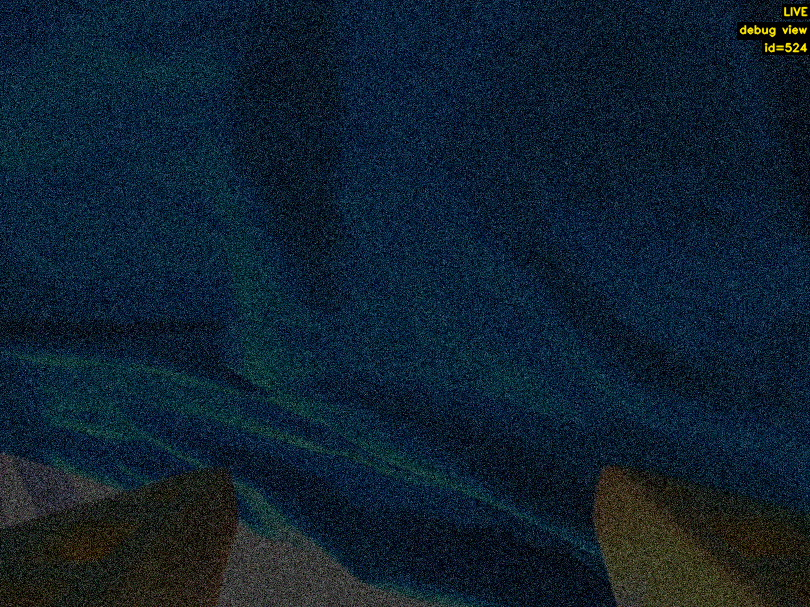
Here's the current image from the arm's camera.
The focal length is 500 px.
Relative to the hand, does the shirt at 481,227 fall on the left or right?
right

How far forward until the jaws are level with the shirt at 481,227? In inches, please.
about 2.3 inches

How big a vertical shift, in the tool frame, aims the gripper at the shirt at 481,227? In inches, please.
1.3 inches up

